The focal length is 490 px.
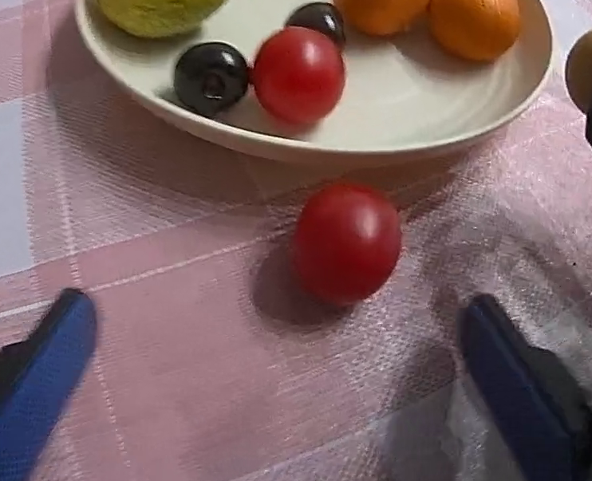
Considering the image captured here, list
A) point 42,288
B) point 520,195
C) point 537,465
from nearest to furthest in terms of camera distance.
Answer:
1. point 537,465
2. point 42,288
3. point 520,195

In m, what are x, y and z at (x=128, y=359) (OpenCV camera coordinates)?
(-0.052, 0.039, 0.146)

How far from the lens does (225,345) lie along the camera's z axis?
151mm

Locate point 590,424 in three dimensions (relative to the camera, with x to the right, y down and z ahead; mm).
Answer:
(52, 35, 72)

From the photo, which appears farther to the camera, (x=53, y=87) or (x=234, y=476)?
(x=53, y=87)

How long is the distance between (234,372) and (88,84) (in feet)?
0.476

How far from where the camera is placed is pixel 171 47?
209 mm

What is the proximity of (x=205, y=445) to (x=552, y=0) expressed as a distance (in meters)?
0.329

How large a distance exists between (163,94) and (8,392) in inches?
5.81

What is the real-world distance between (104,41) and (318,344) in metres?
0.154

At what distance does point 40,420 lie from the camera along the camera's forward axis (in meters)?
0.082

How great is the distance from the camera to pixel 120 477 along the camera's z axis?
0.127m

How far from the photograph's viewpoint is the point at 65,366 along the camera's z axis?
97 millimetres

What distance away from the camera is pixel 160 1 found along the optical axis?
0.587 ft

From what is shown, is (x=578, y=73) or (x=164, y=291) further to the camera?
(x=164, y=291)

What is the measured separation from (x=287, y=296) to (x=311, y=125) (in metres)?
0.071

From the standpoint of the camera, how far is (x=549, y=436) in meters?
0.075

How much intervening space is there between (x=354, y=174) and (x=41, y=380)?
135 millimetres

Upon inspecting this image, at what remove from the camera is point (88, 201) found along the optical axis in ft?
0.566

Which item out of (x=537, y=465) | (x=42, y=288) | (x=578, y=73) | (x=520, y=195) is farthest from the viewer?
(x=520, y=195)

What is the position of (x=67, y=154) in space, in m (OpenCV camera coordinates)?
(-0.093, -0.033, 0.182)

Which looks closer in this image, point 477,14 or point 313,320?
point 313,320

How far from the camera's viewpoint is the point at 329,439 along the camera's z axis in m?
0.139
